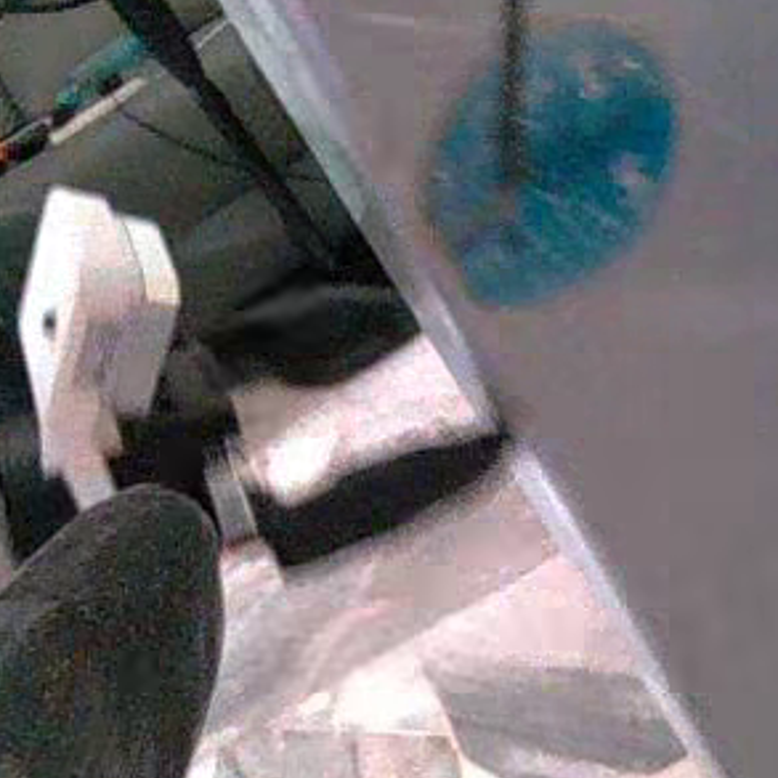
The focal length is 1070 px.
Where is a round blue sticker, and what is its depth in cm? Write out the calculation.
Location: (596, 94)
Edges: (446, 242), (666, 80)
Size in pixels = sqrt((666 - 446)^2 + (242 - 80)^2) = 273 px
Physical size: about 7.7 cm
Distance from the camera = focal length * physical size / size in pixels = 1070 * 7.7 / 273 = 30.2 cm
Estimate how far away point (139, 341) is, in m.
0.253
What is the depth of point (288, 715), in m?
1.128
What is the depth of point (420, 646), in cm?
111.4
